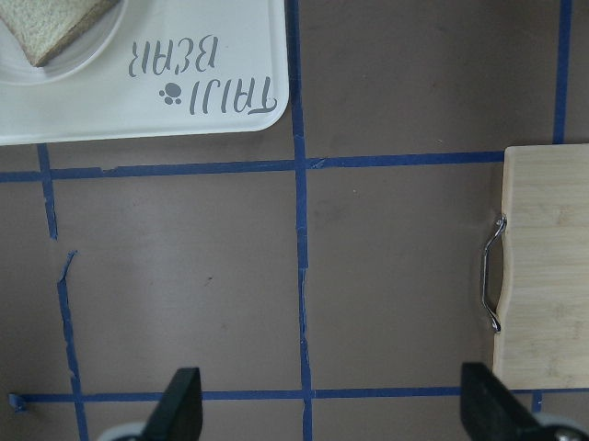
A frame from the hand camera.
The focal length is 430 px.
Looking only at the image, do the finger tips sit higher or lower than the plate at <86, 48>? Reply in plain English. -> The finger tips are lower in the image.
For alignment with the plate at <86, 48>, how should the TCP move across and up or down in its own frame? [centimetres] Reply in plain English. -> You'd move 20.3 centimetres to the left and 19.4 centimetres up.
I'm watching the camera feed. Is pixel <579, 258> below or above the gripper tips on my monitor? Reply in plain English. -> Pixel <579, 258> appears above the gripper tips in the photo.
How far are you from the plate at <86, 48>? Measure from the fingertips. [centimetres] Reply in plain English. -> Distance is 37.3 centimetres.
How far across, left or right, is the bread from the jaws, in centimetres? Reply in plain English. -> For the bread: 23.7 centimetres to the left.
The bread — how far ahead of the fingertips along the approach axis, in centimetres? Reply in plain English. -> The bread is 23.6 centimetres ahead.
